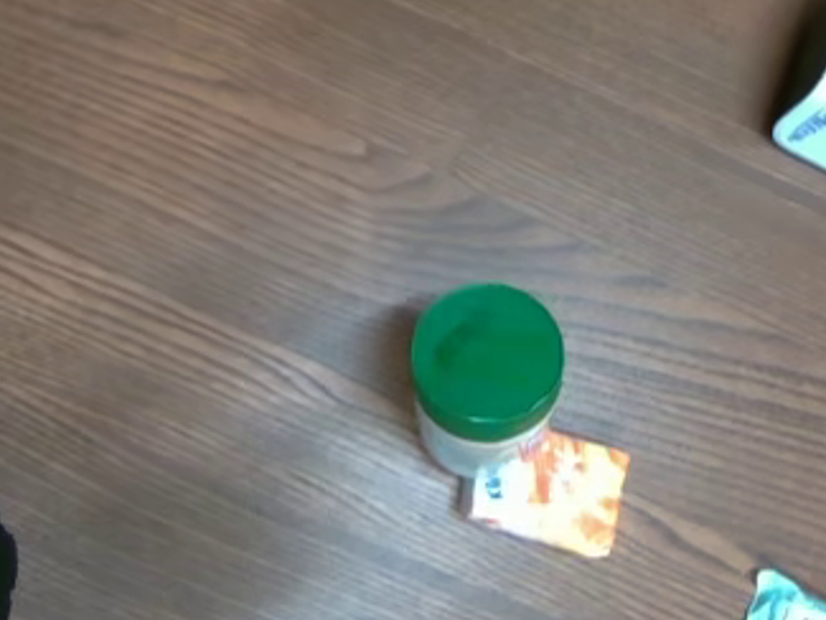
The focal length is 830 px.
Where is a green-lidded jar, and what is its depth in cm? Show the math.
Position in the image: (489, 339)
Endpoints: (487, 285), (487, 463)
Span in the image = 463 − 285 = 178 px
Actual span ≈ 7.9 cm
Distance from the camera = focal length × actual span ÷ span in the image = 830 × 7.9 ÷ 178 = 36.8 cm
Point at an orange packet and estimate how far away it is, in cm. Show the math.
Position in the image: (545, 499)
Endpoints: (483, 470), (618, 506)
Span in the image = √((618 − 483)² + (506 − 470)²) = 140 px
Actual span ≈ 7.0 cm
Distance from the camera = focal length × actual span ÷ span in the image = 830 × 7.0 ÷ 140 = 41.5 cm
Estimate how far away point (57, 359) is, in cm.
40.6
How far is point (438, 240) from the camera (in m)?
0.454
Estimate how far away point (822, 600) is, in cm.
44.4
